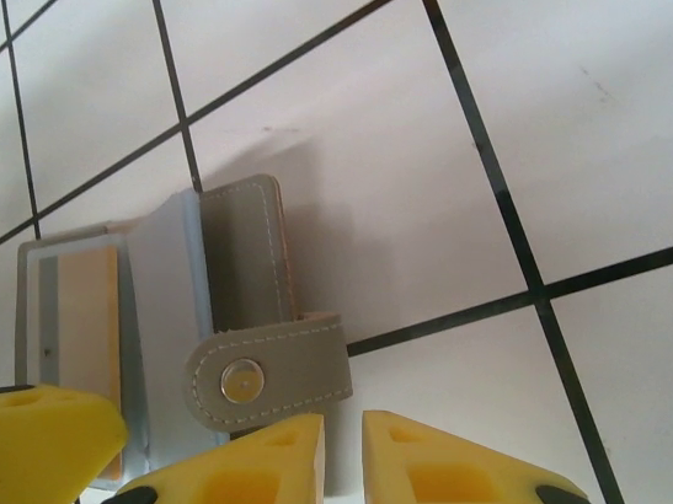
Input: Give the 3D distance separating the snap strap seen at <270, 382> and the tan card seen at <90, 315>.
Output: I'd say 11.0 cm.
Input: Give me the depth of the tan card seen at <90, 315>.
Output: About 18.3 cm.
Input: Guess how far pixel <512, 430> is from the lens.
Output: 12.5 cm or so.
